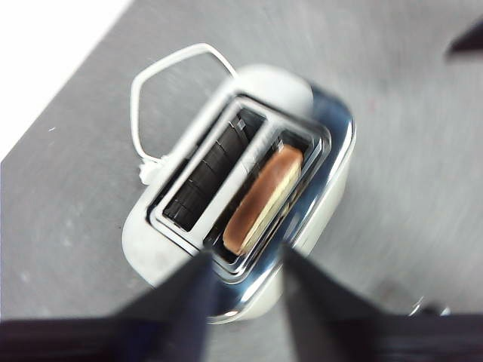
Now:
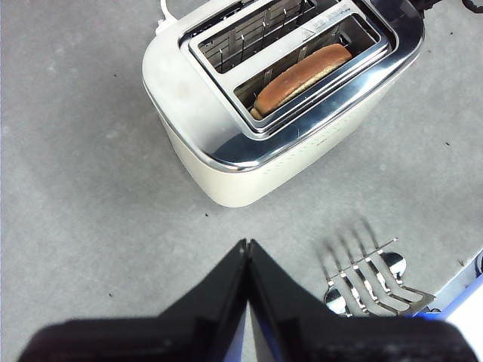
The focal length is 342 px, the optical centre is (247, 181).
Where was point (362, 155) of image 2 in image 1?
[361, 215]
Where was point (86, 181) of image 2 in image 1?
hidden
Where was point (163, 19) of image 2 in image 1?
[142, 163]
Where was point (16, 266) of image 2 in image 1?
out of view
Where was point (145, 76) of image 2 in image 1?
[127, 257]
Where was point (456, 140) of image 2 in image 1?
[447, 164]
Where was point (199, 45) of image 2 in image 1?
[164, 210]
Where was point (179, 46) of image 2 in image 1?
[148, 220]
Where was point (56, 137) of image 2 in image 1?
[88, 304]
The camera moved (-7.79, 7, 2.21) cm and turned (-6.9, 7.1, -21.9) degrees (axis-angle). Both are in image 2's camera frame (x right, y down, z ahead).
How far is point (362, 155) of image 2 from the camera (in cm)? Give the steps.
In image 1: (361, 215)
Lens distortion: small
Without the rotation = (361, 215) rotated by (6.9, -7.1, 21.9) degrees = (303, 205)
Parallax in x = 303 - 362 = -59 px
Pixels from centre = 303 - 247 = 56 px
Depth = (focal length · move right - pixels from centre · move ahead) / parallax = (342 · (-7.79) - 56 · 2.21) / (-59) = (-2664.18 - 123.76) / (-59) = -2787.94 / (-59) = 47.3 cm
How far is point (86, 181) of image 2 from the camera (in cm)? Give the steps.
In image 1: hidden, so can't triangulate
Depth ≈ 44.9 cm
